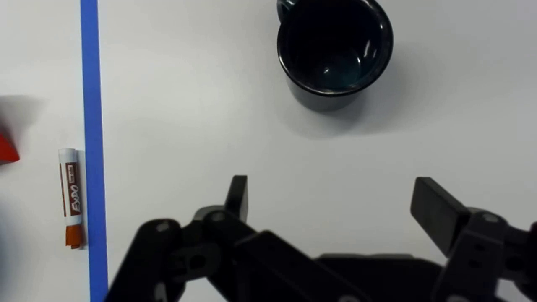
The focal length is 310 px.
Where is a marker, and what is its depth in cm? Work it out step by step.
Position in the image: (69, 178)
Edges: (67, 149), (75, 248)
Span in pixels = √((75 - 67)² + (248 - 149)²) = 99 px
Physical span ≈ 12.3 cm
Distance = focal length · physical span / span in pixels = 310 · 12.3 / 99 = 38.5 cm
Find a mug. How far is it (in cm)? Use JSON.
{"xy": [334, 32], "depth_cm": 34.0}
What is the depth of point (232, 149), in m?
0.373
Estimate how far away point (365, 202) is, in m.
0.355
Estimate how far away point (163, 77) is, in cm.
38.6
